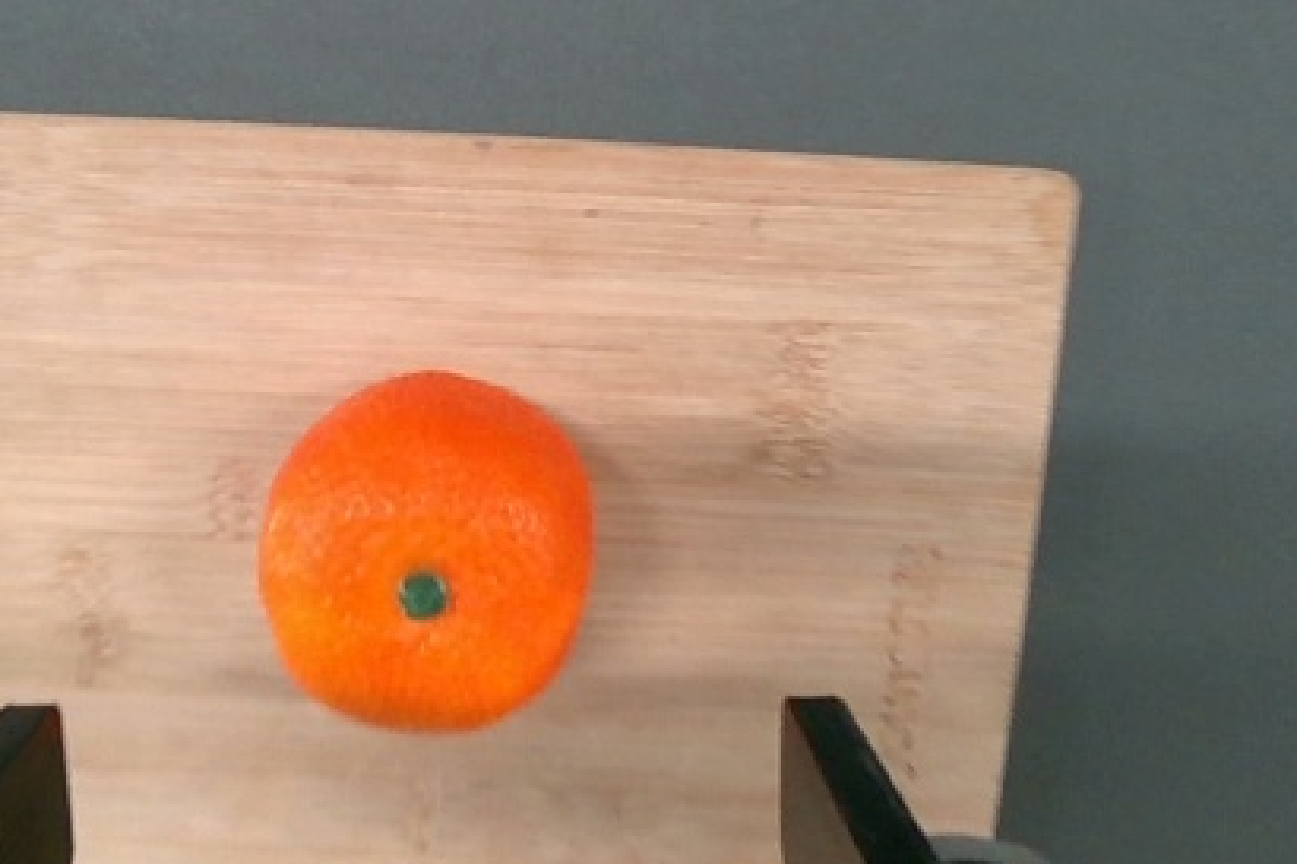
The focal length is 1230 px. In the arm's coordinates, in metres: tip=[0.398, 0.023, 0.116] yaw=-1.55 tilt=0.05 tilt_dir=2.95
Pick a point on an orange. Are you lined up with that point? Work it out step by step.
Orange: at (428, 511)
Spot straight below the gripper: (453, 616)
Gap right in the picture ≈ -0.004 m
Gap up in the picture ≈ 0.019 m
Picture right, in the arm's axes = (cos(yaw), sin(yaw)) = (cos(-1.55), sin(-1.55)) = (0.021, -1.000)
Picture up, in the arm's axes = (-sin(yaw), cos(yaw)) = (1.000, 0.021)
Move = gap right · picture right + gap up · picture up = -0.004 · (0.021, -1.000) + 0.019 · (1.000, 0.021) = (0.019, 0.004) m
Target = tip + move = (0.398, 0.023) + (0.019, 0.004) = (0.417, 0.027) m
Length of the move = √(0.019² + 0.004²) = 0.019 m
Lined up (within 0.02 m)? 0.019 < 0.02, so yes
